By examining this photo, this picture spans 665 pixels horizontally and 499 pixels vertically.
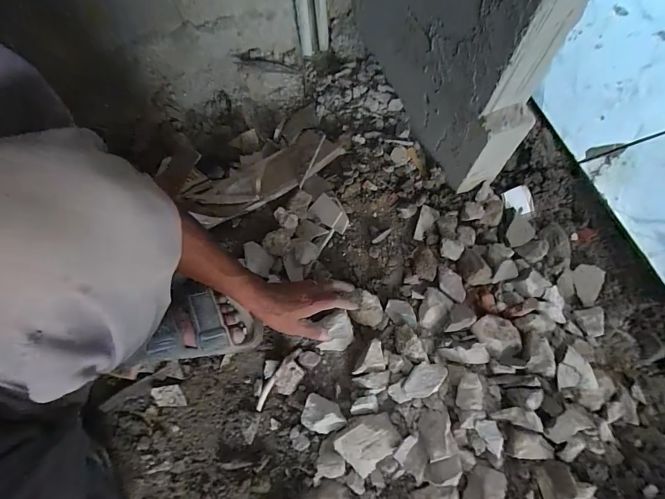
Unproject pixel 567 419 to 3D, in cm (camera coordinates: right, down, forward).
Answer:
(32.7, 23.7, 47.8)

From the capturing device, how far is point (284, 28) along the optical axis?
2.573ft

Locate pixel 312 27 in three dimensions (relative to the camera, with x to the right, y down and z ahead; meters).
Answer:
(-0.048, -0.533, 0.822)

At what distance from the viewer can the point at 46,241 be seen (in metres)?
0.155

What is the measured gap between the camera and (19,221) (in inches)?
5.94

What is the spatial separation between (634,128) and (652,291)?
0.295 m

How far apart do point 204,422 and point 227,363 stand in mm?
89

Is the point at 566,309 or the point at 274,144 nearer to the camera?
the point at 566,309

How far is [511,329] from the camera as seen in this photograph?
0.534 metres

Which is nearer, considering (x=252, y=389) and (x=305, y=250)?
(x=252, y=389)

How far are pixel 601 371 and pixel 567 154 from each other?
1.197 feet

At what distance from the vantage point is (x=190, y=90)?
0.795 metres

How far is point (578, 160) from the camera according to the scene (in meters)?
0.599

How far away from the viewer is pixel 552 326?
0.544 m

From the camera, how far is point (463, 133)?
550 mm

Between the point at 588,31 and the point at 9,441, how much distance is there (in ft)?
3.501

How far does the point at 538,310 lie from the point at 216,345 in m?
0.504

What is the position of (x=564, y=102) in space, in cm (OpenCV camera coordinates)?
(42.6, -27.0, 63.0)

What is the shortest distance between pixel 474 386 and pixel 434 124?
0.447 meters

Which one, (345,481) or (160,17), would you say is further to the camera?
(160,17)

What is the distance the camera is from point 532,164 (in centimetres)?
62.8
